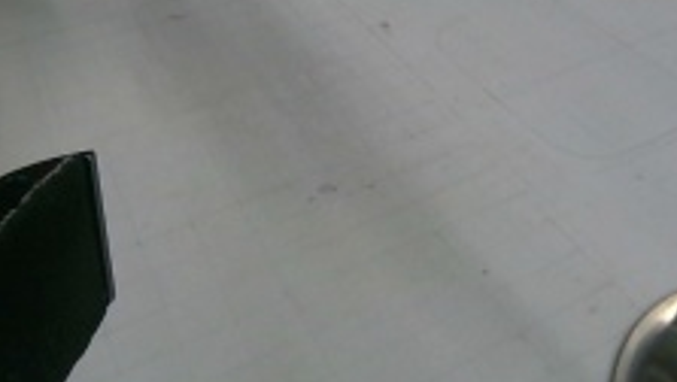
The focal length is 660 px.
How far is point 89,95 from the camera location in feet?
1.214

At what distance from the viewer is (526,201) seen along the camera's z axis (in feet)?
0.975

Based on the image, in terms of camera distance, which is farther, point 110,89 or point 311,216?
point 110,89

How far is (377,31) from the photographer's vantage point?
401 mm

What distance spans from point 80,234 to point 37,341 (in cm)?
1.6

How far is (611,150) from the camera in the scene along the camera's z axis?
1.039ft

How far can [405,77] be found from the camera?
368 millimetres

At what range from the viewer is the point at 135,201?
31.0 cm

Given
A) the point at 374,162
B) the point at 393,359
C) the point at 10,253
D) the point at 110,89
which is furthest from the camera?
the point at 110,89

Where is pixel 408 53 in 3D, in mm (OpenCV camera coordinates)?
(41, -82, 384)

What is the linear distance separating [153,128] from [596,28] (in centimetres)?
26.7

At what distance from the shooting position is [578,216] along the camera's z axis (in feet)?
0.947

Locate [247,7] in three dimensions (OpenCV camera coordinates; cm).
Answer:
(-6.0, -12.2, 43.0)

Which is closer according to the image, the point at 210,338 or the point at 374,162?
the point at 210,338

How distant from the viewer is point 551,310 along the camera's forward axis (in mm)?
257

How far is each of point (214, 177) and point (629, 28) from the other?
0.264m

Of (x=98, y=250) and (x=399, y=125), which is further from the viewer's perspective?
(x=399, y=125)

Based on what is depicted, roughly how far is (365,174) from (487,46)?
5.05 inches

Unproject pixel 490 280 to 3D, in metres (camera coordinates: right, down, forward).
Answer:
(0.062, 0.036, 0.269)

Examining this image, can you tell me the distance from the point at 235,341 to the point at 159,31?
23.5 cm

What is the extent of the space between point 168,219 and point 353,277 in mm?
91

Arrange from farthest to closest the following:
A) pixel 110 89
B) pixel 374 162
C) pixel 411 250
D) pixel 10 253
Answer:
pixel 110 89 → pixel 374 162 → pixel 411 250 → pixel 10 253

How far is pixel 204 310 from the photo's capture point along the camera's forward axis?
26.6cm
